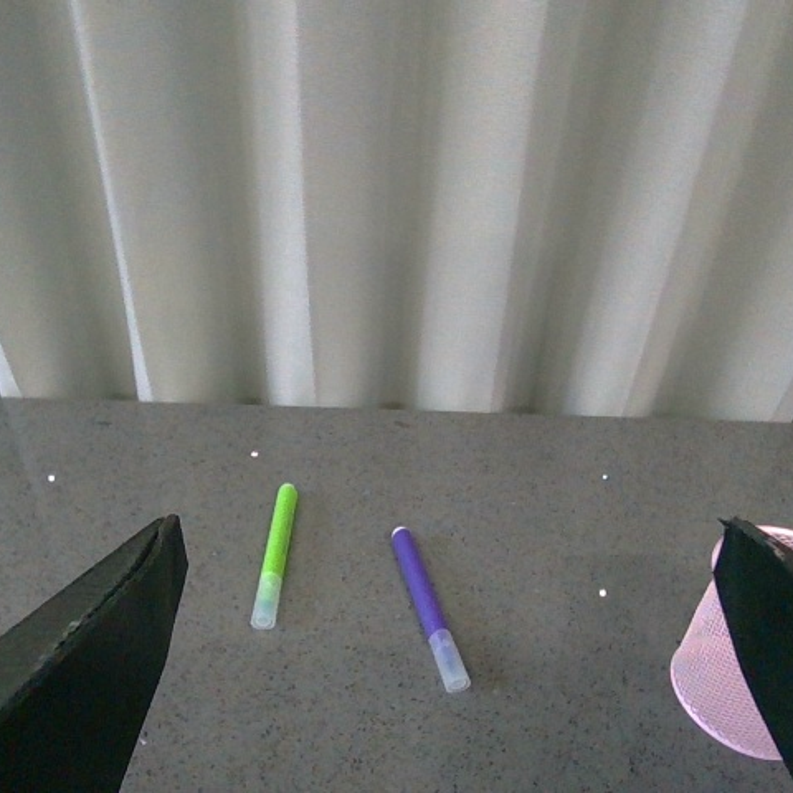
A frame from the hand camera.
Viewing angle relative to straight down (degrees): 59
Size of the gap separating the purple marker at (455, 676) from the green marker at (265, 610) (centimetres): 7.6
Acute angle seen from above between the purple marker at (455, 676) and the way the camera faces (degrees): 18
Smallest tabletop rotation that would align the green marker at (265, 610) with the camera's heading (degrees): 2
